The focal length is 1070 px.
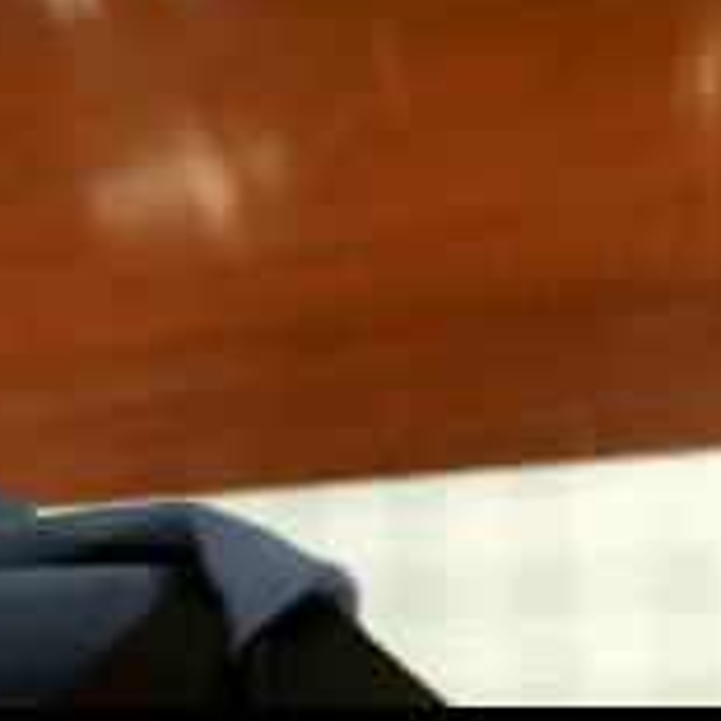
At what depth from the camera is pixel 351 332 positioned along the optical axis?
1.364 metres

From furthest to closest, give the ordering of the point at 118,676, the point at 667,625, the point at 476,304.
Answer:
1. the point at 476,304
2. the point at 667,625
3. the point at 118,676

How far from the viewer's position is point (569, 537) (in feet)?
2.108

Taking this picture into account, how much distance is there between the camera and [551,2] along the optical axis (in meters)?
1.516

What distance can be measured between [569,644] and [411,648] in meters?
0.089

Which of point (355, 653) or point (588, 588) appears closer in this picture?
point (355, 653)

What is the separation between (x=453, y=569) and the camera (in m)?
0.649

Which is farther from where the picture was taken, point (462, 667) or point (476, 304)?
point (476, 304)

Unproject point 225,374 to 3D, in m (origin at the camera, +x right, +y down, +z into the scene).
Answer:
(-0.176, 0.018, 1.382)

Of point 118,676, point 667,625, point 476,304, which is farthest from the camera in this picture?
point 476,304

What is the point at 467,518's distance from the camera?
0.667 metres

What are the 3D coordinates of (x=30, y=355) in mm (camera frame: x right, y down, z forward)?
(-469, -7, 1476)

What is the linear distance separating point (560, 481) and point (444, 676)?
0.136m

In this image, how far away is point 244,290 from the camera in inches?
56.51

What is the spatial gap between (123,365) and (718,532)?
96.0 centimetres

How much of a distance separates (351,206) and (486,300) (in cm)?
24.1

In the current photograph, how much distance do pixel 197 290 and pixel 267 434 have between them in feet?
0.829

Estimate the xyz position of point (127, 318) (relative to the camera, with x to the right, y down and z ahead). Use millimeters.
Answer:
(-324, -59, 1463)

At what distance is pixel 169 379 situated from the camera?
1.400m

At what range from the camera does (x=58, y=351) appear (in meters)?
1.468

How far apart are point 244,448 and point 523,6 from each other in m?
0.731

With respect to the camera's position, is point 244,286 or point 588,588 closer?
point 588,588

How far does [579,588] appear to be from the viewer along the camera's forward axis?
62.6 centimetres
